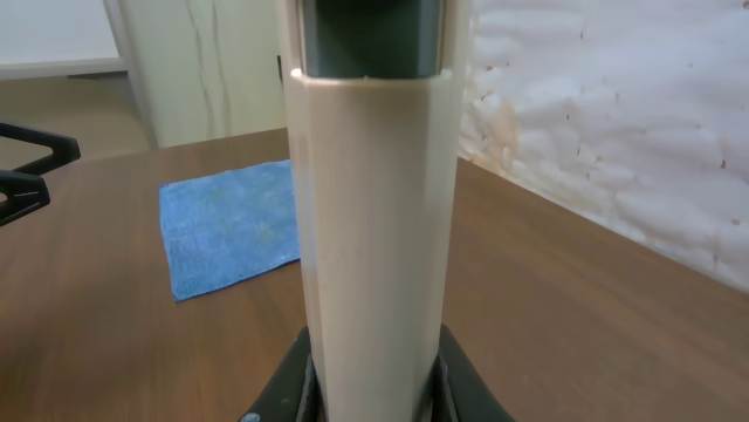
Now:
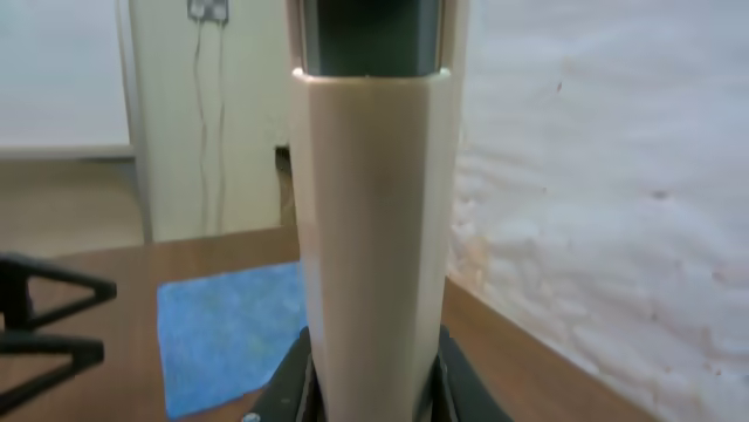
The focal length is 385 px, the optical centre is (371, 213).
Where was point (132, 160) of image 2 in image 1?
[125, 73]
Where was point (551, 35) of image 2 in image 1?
out of view
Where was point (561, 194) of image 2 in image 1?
[608, 34]
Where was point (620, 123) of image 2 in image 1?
out of view
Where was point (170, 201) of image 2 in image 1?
[174, 120]
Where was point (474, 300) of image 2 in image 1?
[501, 181]
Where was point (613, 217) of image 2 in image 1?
[678, 49]
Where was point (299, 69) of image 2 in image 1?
on the gripper
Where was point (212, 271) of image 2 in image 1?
[216, 170]
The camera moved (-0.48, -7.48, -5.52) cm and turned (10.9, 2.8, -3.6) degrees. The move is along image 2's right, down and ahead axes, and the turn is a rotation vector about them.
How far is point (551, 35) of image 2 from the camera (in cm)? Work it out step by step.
In image 1: out of view, so can't triangulate
Depth by eye ≈ 53.3 cm
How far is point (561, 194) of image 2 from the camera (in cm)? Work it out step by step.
In image 1: (608, 34)
Lens distortion: small
Without the rotation = (608, 34) rotated by (-10.9, -2.8, 3.6) degrees = (577, 133)
Disparity in y = 133 − 194 = -61 px
Pixels from centre = 133 − 213 = -80 px
Depth = (focal length × move down − pixels from centre × move ahead) ÷ disparity = (385 × (-7.48) − (-80) × (-5.52)) ÷ (-61) = (-2879.8 − 441.6) ÷ (-61) = -3321.4 ÷ (-61) = 54.4 cm
